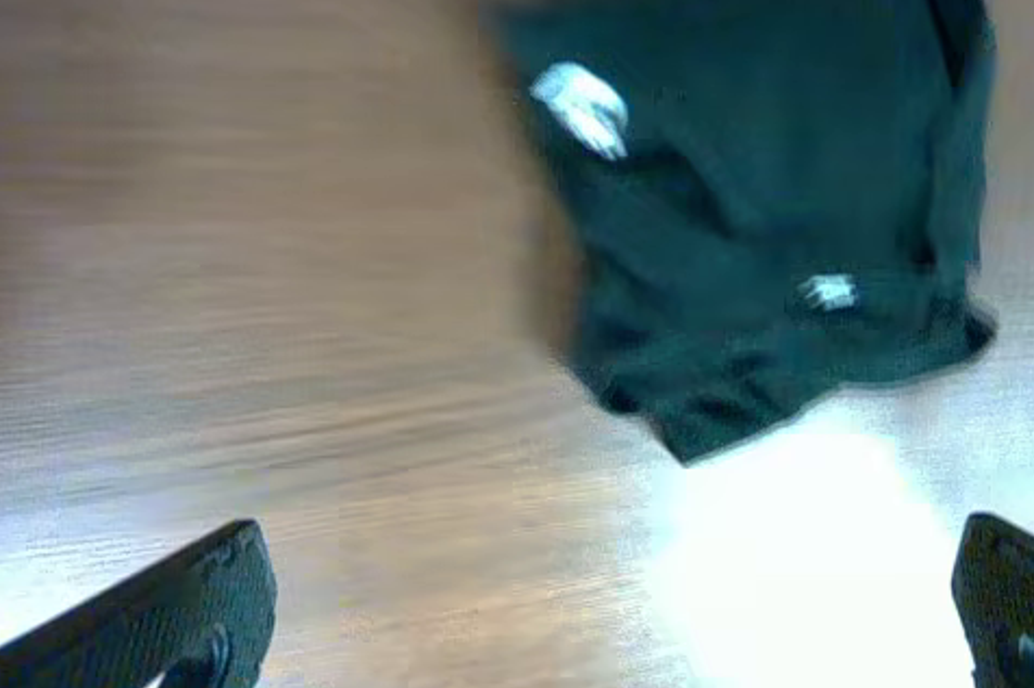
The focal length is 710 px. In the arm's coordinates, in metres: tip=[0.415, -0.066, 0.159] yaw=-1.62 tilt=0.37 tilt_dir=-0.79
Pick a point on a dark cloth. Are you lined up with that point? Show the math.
Dark cloth: at (793, 57)
Where the gripper would land: (497, 313)
Error right in the image ≈ 0.088 m
Error up in the image ≈ 0.087 m
Image right, in the arm's axes = (cos(yaw), sin(yaw)) = (cos(-1.62), sin(-1.62)) = (-0.049, -0.999)
Image up, in the arm's axes = (-sin(yaw), cos(yaw)) = (0.999, -0.049)
Move = error right * image right + error up * image up = 0.088 * (-0.049, -0.999) + 0.087 * (0.999, -0.049) = (0.083, -0.092) m
Target = tip + move = (0.415, -0.066) + (0.083, -0.092) = (0.498, -0.158) m
Distance to move = sqrt(0.083^2 + (-0.092)^2) = 0.124 m
Lined up (within 0.02 m)? 0.124 >= 0.02, so no
